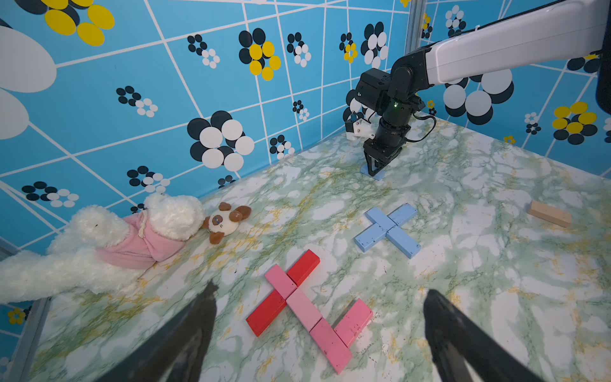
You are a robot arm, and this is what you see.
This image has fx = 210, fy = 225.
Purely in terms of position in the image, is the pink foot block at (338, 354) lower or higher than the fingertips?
In the image, the pink foot block at (338, 354) appears lower than the fingertips.
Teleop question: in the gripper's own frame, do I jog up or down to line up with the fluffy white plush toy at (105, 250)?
You'd move down.
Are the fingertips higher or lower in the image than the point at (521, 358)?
The fingertips are higher in the image.
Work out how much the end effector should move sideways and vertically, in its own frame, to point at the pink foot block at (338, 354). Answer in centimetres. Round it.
Move the gripper 3 centimetres right and 26 centimetres down.
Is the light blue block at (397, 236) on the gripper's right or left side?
Hmm, right.
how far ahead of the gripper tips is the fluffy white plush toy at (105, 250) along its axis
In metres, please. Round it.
The fluffy white plush toy at (105, 250): 0.20 metres.
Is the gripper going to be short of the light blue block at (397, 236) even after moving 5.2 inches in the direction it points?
yes
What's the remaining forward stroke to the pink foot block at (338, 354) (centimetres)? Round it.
10 centimetres ahead.
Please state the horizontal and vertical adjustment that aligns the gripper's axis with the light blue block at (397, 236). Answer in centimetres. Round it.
Move 16 centimetres right and 20 centimetres down.
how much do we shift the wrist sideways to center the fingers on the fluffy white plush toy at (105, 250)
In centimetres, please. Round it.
Close to 35 centimetres left.
